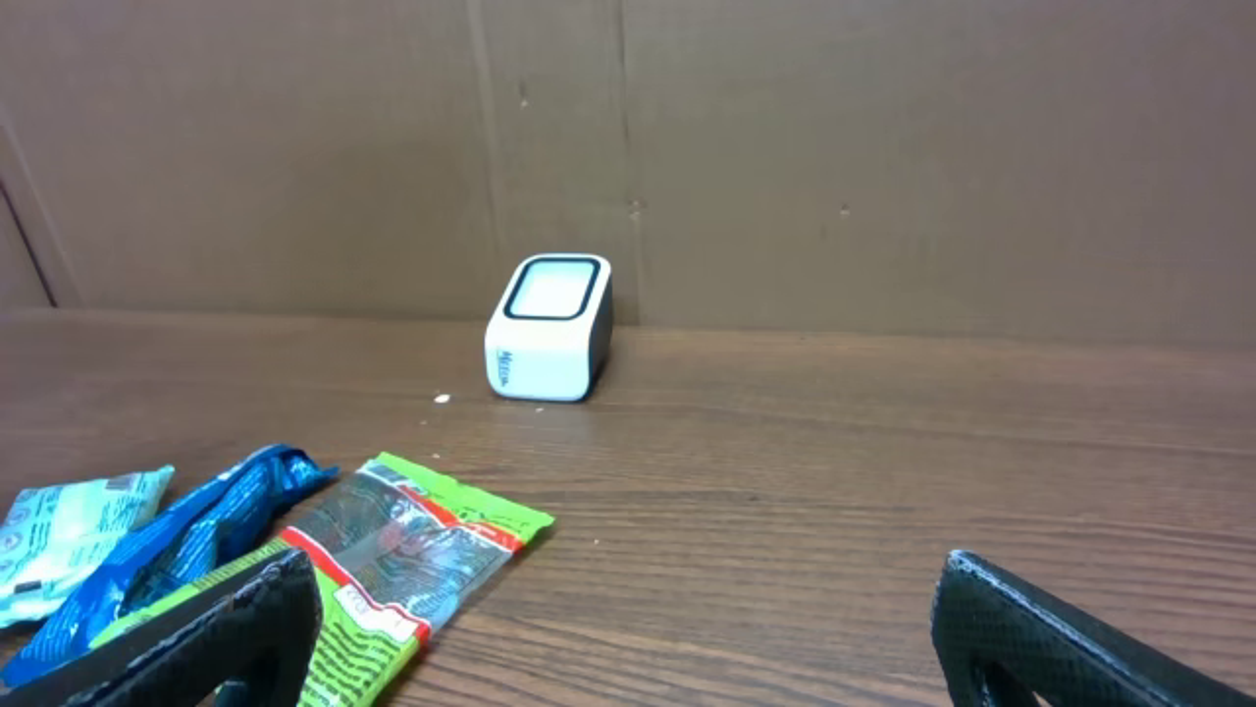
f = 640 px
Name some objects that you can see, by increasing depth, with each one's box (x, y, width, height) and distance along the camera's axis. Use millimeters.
green plastic snack bag: [92, 454, 461, 253]; 357 mm
blue plastic wrapper: [0, 444, 336, 243]; 362 mm
light blue plastic packet: [0, 465, 175, 163]; 363 mm
white box-shaped device: [485, 253, 127, 150]; 517 mm

